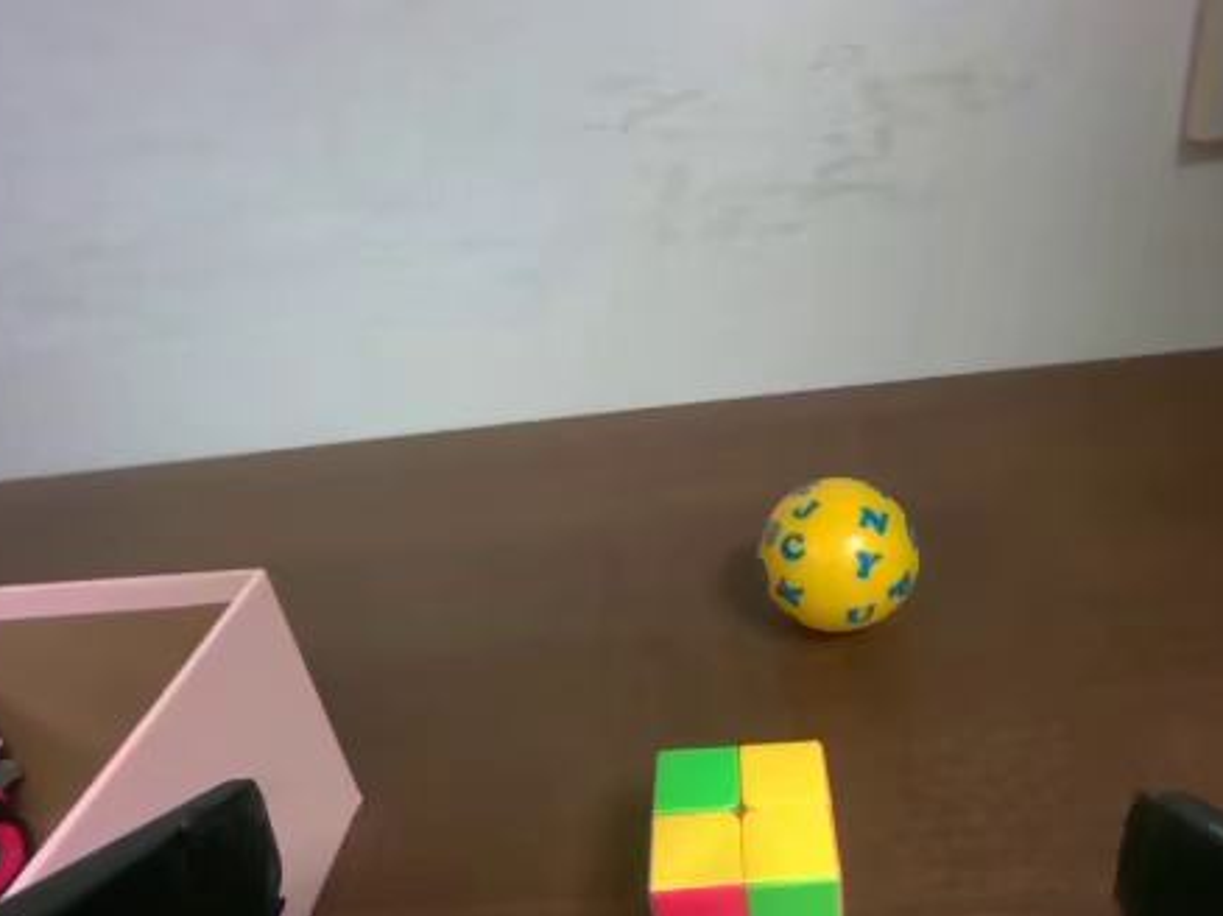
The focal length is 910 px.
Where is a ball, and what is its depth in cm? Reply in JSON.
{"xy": [839, 540], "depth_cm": 35.6}
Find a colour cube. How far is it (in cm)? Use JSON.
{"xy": [746, 864], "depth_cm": 23.3}
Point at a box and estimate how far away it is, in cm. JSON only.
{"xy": [188, 721], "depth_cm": 23.8}
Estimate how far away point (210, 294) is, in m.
0.577
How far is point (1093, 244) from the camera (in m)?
0.591
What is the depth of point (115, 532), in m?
0.541
